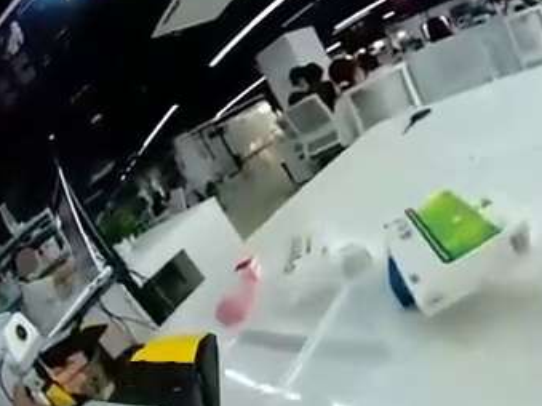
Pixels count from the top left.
1. Estimate depth: the point at (406, 170).
Approximately 58.2 centimeters.
2. Which sits further from the lens, the point at (470, 386) or the point at (208, 51)?
Farther: the point at (208, 51)
3. Give the depth of the point at (318, 149) relative to the camera.
305.6 centimeters or so.
4. Using depth, how far is the point at (208, 51) from the point at (470, 386)?
approx 534.9 centimeters
5. From where the camera is, is the point at (413, 251) the more distant one compared to the point at (294, 61)? (Y/N)
N
6. 60 centimeters: is the point at (318, 376) farther than that from the camera? (Y/N)
N
